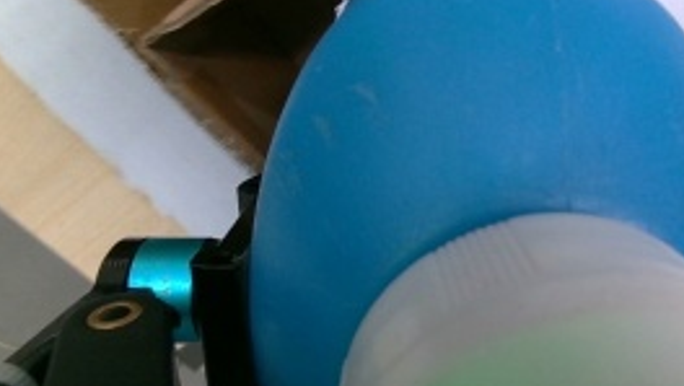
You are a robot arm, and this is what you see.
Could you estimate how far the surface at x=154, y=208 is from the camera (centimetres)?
36.4cm

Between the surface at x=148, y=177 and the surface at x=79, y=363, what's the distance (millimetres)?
291mm

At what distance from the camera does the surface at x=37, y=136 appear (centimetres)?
34.8cm

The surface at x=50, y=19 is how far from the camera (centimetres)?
32.3cm

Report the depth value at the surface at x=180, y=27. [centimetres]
16.8cm

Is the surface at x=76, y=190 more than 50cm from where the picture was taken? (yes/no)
no

